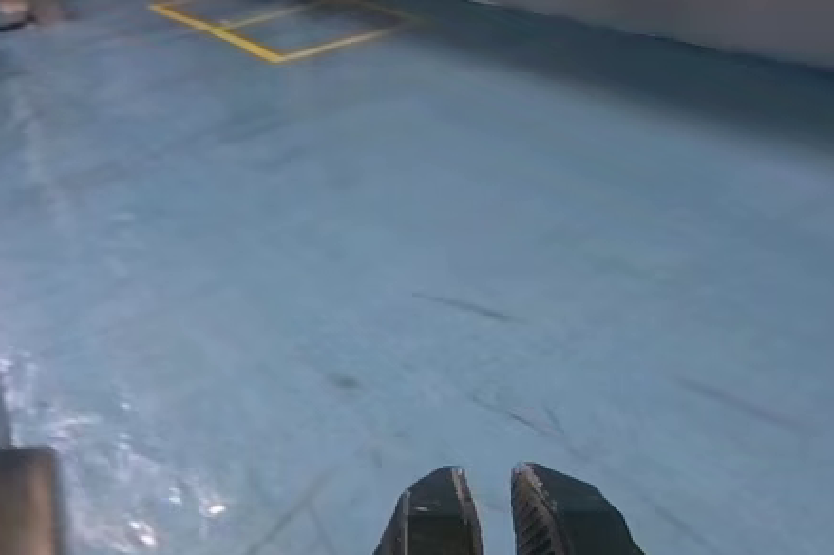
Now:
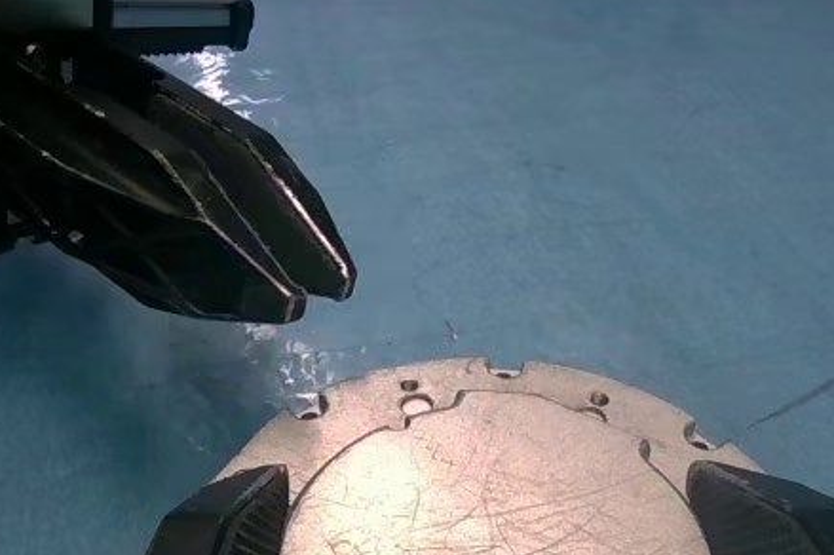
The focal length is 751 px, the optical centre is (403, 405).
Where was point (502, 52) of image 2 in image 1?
[29, 292]
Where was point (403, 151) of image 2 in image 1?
out of view
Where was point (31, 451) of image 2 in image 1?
out of view
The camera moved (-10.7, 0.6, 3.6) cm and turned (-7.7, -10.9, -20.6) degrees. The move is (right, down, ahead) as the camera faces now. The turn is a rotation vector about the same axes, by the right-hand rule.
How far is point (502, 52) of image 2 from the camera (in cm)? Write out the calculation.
Match in image 1: (29, 292)
Lens distortion: small
With the camera's turn undone = (29, 292) rotated by (7.7, 10.9, 20.6) degrees = (258, 101)
Disparity in x = 258 - 502 = -244 px
Pixels from centre = 258 - 403 = -145 px
Depth = (focal length · move right - pixels from centre · move ahead) / disparity = (751 · (-10.7) - (-145) · 3.6) / (-244) = (-8035.7 - (-522)) / (-244) = -7513.7 / (-244) = 30.8 cm
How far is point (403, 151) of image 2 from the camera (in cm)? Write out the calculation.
Match in image 1: out of view, so can't triangulate
Estimated depth ≈ 24.7 cm
